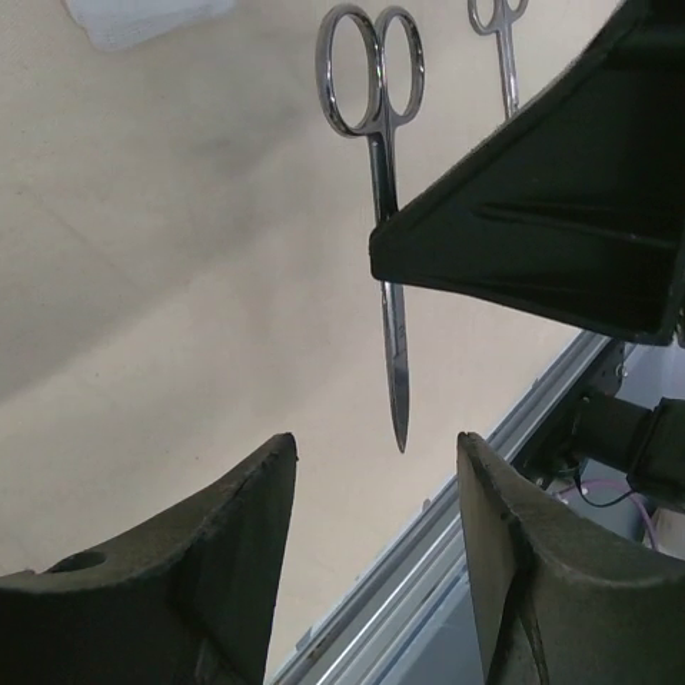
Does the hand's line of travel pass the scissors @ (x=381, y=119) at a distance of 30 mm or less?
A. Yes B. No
B

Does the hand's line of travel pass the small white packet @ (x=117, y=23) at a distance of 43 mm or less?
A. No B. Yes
A

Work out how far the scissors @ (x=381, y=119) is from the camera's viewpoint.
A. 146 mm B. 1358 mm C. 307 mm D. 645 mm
A

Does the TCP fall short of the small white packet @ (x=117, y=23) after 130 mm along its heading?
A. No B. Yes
A

